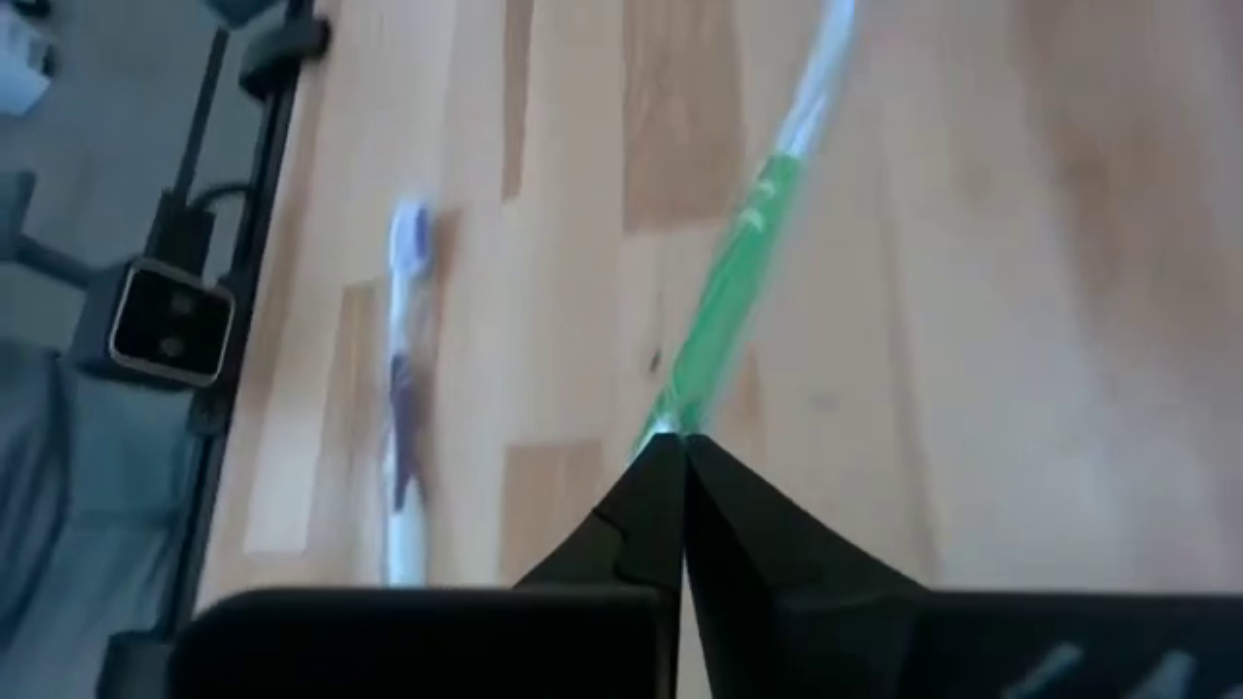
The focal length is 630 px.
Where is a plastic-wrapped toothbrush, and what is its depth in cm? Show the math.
Location: (684, 406)
Endpoints: (732, 221), (779, 241)
Size in pixels = sqrt((779 - 732)**2 + (241 - 221)**2) = 51 px
Real size ~ 1.7 cm
Distance = focal length * real size / size in pixels = 630 * 1.7 / 51 = 21.0 cm
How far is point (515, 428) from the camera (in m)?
0.222
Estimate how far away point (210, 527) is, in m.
0.262
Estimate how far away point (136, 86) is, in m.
2.041
